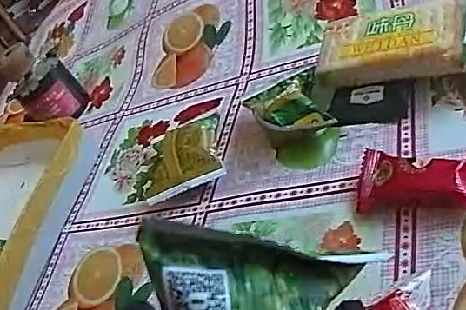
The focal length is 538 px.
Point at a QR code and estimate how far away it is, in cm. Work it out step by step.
Location: (198, 297)
Endpoints: (167, 301), (229, 301)
Span in the image = 229 − 167 = 62 px
True span ≈ 1.3 cm
Depth = focal length × true span / span in the image = 538 × 1.3 / 62 = 11.3 cm
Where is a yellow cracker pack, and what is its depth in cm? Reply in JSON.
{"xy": [395, 42], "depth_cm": 28.5}
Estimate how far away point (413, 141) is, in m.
0.27
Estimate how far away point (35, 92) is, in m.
0.46
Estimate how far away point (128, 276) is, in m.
0.32
